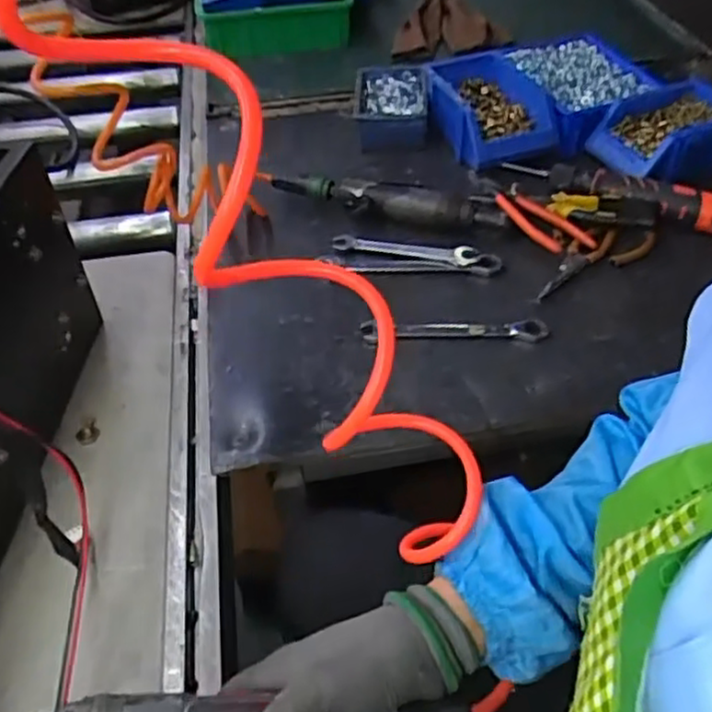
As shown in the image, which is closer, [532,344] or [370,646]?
[370,646]

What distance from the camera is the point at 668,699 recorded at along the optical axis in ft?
0.787

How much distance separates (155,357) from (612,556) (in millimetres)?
492

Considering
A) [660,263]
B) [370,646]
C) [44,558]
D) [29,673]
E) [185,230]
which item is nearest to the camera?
[370,646]

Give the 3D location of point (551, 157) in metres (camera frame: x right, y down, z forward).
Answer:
(0.233, -0.236, 0.837)

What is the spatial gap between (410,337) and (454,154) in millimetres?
351

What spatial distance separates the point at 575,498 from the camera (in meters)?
0.420

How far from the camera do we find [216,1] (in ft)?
3.536

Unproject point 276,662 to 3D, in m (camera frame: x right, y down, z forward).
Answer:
(-0.046, 0.176, 0.403)

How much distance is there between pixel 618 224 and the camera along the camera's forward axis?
0.752 meters

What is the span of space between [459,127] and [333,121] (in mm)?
209

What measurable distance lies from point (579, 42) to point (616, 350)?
526 mm

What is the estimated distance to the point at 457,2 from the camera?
3.808 ft

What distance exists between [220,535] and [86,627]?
0.366 ft

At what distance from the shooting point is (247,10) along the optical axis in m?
1.083

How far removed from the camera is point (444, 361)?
2.143 feet

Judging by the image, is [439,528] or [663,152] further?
[663,152]

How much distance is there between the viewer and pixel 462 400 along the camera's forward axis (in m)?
0.615

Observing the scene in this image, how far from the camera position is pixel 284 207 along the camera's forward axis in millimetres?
823

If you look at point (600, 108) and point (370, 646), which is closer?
point (370, 646)

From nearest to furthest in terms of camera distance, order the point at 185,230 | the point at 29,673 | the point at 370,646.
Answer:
the point at 370,646 < the point at 29,673 < the point at 185,230

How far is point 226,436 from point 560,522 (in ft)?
0.955

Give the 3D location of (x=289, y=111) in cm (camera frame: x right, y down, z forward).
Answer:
(-9.7, -35.6, 102.5)
